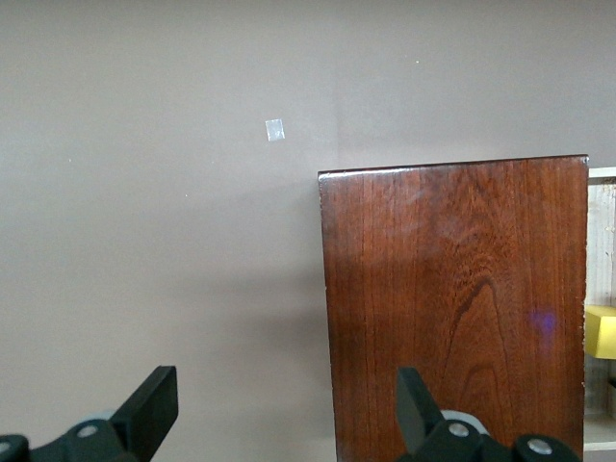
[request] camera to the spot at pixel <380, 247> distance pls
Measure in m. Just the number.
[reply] 0.359
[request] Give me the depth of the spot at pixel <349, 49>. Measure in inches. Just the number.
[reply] 21.1
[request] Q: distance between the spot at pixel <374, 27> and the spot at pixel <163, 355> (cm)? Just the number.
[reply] 59.4
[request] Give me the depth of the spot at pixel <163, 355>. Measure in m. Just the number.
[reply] 0.593
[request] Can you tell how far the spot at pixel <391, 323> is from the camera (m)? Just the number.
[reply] 0.368
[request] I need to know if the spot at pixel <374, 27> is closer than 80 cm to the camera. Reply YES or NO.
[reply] YES.
